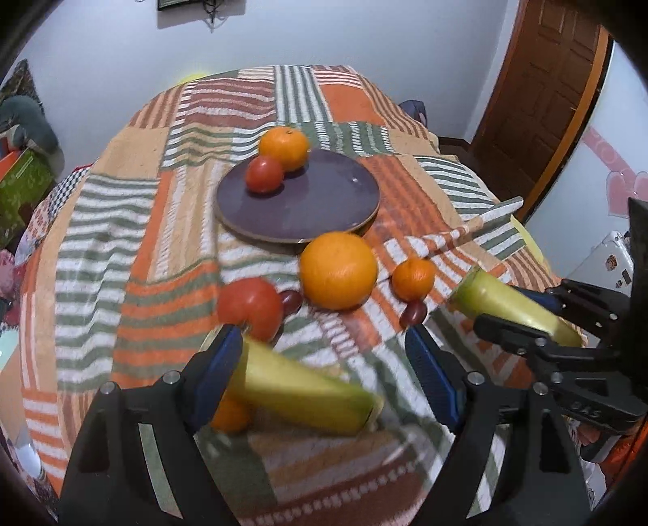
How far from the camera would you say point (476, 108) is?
153.1cm
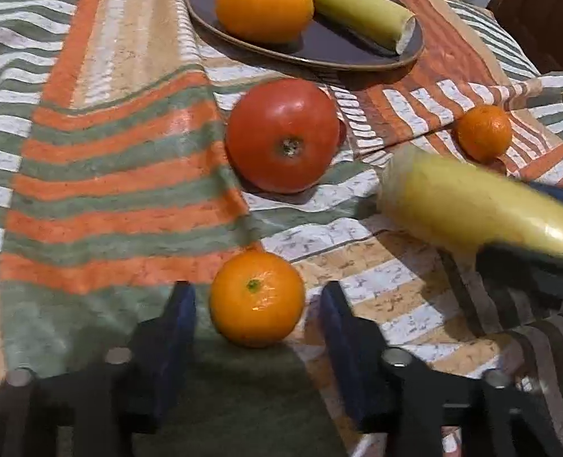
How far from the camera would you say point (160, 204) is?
14.6cm
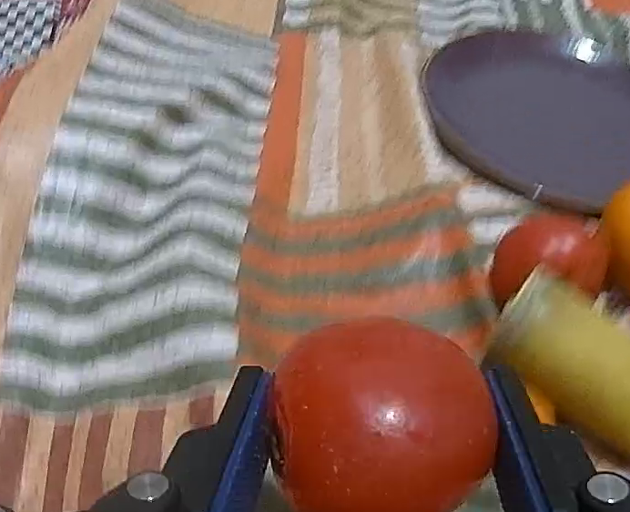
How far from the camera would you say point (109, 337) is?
22.9cm
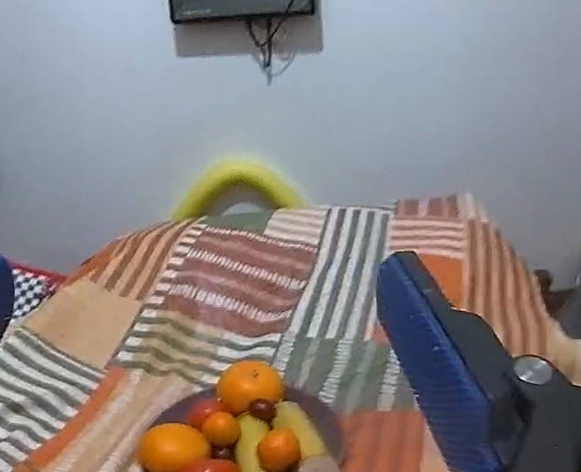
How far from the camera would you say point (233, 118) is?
149.2cm
